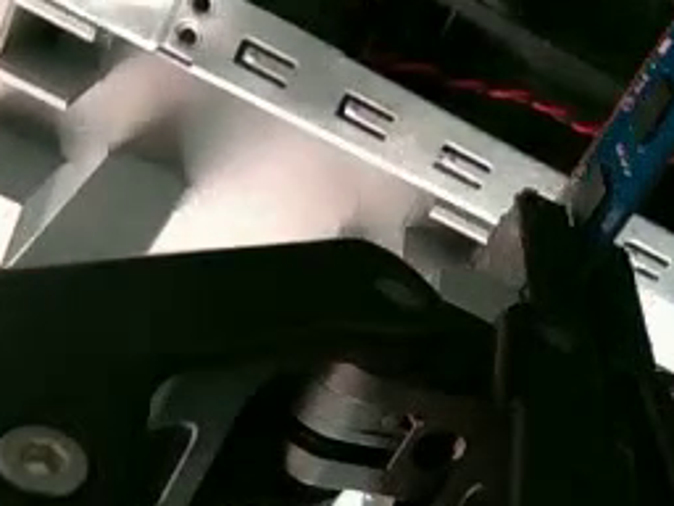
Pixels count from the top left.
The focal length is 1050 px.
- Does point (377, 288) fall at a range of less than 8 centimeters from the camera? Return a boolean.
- false
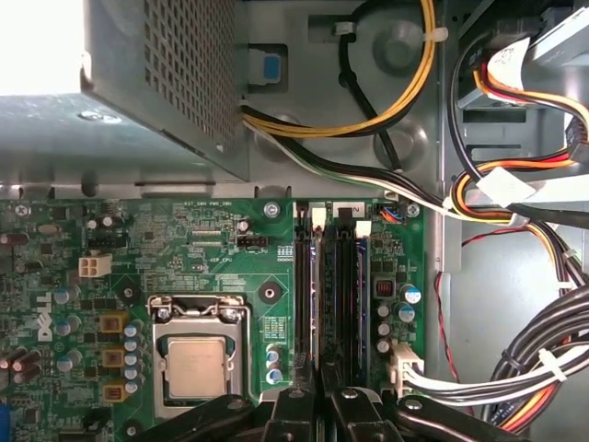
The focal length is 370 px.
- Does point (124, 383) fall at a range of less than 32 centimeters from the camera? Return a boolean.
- true
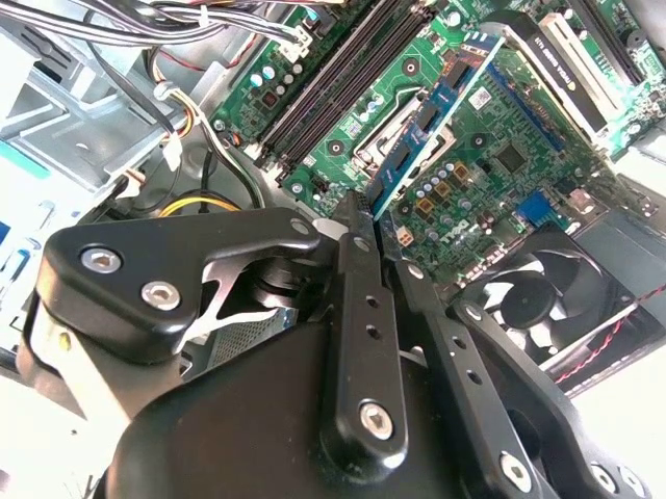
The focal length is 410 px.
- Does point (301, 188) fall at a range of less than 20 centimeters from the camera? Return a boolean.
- false
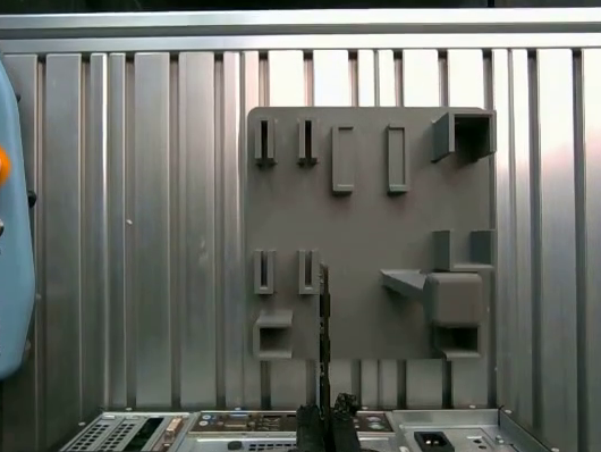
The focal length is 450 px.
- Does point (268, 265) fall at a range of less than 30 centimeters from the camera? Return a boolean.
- false
